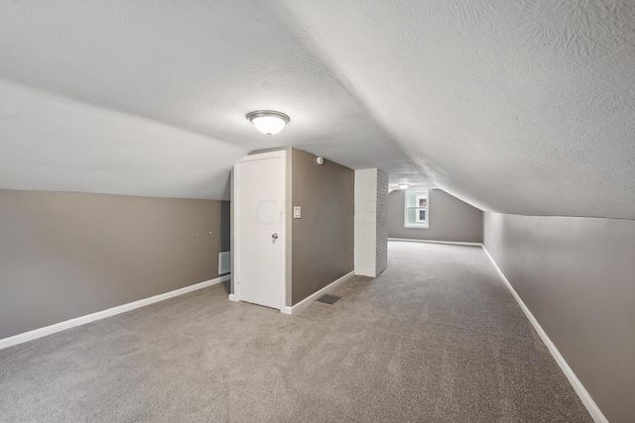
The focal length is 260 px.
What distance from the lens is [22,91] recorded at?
1572 millimetres

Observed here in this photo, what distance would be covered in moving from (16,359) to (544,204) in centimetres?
440

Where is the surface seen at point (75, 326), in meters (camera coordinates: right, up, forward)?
(-2.51, -1.20, 2.67)

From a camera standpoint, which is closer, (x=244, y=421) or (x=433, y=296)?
(x=244, y=421)

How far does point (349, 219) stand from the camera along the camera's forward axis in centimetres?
473

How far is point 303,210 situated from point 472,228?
7.65 meters

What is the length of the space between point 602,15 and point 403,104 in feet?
3.47

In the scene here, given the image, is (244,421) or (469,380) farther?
(469,380)

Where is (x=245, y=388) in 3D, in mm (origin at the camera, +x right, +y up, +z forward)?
(-497, -1227, 1771)

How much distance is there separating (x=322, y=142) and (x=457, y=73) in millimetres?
2095

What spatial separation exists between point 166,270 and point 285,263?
1.76m

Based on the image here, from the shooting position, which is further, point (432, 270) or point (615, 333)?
point (432, 270)

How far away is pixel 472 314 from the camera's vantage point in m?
3.02

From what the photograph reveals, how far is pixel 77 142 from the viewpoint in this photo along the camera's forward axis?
2.12 metres

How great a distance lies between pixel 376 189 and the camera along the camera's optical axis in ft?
15.4

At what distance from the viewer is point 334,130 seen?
244 centimetres

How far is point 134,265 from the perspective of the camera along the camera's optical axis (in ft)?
10.5

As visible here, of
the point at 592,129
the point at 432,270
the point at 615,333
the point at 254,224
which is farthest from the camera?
the point at 432,270

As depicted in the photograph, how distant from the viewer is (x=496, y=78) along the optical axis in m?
0.75

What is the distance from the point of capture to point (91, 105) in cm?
181

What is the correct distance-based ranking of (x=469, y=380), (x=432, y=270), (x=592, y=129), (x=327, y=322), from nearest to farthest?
1. (x=592, y=129)
2. (x=469, y=380)
3. (x=327, y=322)
4. (x=432, y=270)

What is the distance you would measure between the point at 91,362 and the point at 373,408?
2205 mm

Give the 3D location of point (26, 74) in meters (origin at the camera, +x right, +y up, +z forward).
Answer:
(-1.60, 0.75, 1.41)
